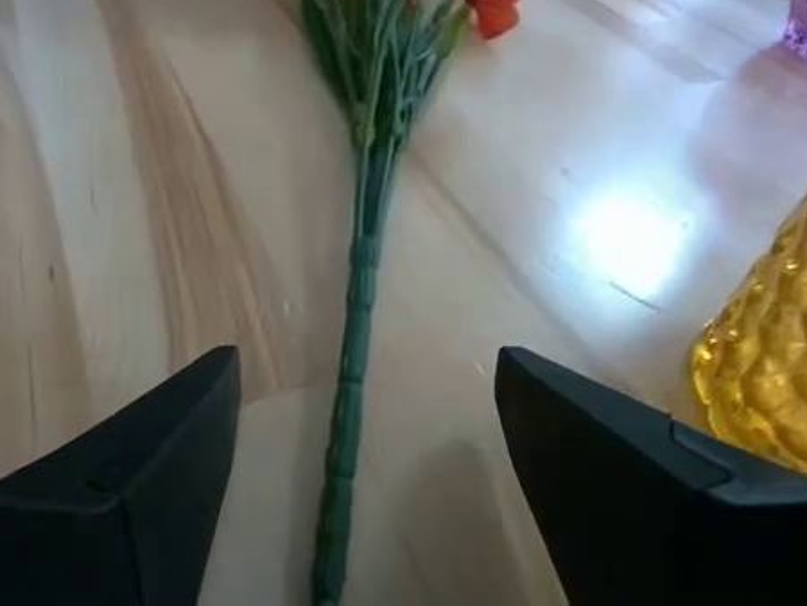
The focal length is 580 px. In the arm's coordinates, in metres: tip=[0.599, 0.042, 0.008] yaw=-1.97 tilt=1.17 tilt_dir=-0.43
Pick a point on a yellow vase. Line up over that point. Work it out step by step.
Yellow vase: at (798, 354)
Spot straight below the gripper: (376, 399)
Error right in the image ≈ 0.069 m
Error up in the image ≈ -0.004 m
Image right, in the arm's axes = (cos(yaw), sin(yaw)) = (cos(-1.97), sin(-1.97)) = (-0.389, -0.921)
Image up, in the arm's axes = (-sin(yaw), cos(yaw)) = (0.921, -0.389)
Move = error right × image right + error up × image up = 0.069 × (-0.389, -0.921) + (-0.004) × (0.921, -0.389) = (-0.031, -0.062) m
Target = tip + move = (0.599, 0.042) + (-0.031, -0.062) = (0.568, -0.020) m
Distance to move = √((-0.031)² + (-0.062)²) = 0.069 m
Already lined up (within 0.02 m)? 0.069 ≥ 0.02, so no
